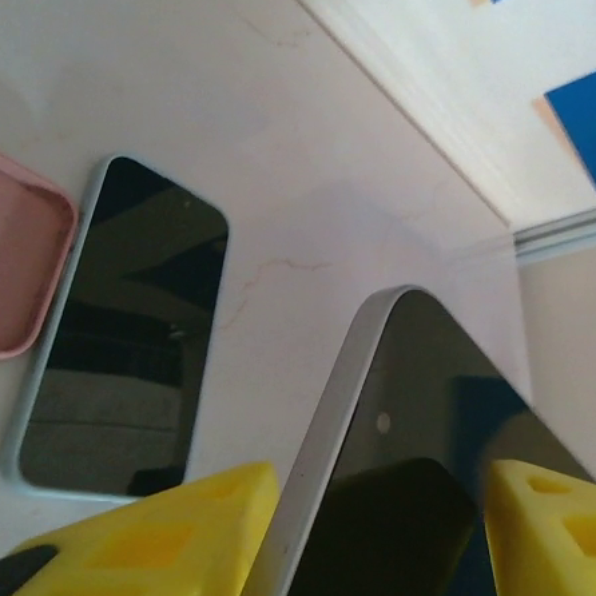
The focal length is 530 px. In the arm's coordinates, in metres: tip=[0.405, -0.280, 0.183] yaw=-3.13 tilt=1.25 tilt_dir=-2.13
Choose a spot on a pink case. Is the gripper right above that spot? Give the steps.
Pink case: at (8, 219)
Spot straight below the gripper: (372, 488)
Offset right in the picture ≈ -0.022 m
Offset up in the picture ≈ 0.108 m
Picture right, in the arm's axes = (cos(yaw), sin(yaw)) = (cos(-3.13), sin(-3.13)) = (-1.000, -0.012)
Picture up, in the arm's axes = (-sin(yaw), cos(yaw)) = (0.012, -1.000)
Move = offset right × picture right + offset up × picture up = -0.022 × (-1.000, -0.012) + 0.108 × (0.012, -1.000) = (0.023, -0.108) m
Goal = tip + move = (0.405, -0.280) + (0.023, -0.108) = (0.428, -0.388) m
Distance to move = √(0.023² + (-0.108)²) = 0.110 m
Lined up (within 0.02 m)? 0.110 ≥ 0.02, so no
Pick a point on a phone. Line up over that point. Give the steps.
Phone: at (107, 406)
Spot straight below the gripper: (372, 488)
Offset right in the picture ≈ 0.031 m, after correcting for the viewing angle (in raw pixels, the point is left of the landing spot)
Offset up in the picture ≈ 0.045 m
Picture right, in the arm's axes = (cos(yaw), sin(yaw)) = (cos(-3.13), sin(-3.13)) = (-1.000, -0.012)
Picture up, in the arm's axes = (-sin(yaw), cos(yaw)) = (0.012, -1.000)
Move = offset right × picture right + offset up × picture up = 0.031 × (-1.000, -0.012) + 0.045 × (0.012, -1.000) = (-0.030, -0.045) m
Goal = tip + move = (0.405, -0.280) + (-0.030, -0.045) = (0.375, -0.325) m
Distance to move = √((-0.030)² + (-0.045)²) = 0.054 m
Lined up before moving (within 0.02 m)? 0.054 ≥ 0.02, so no
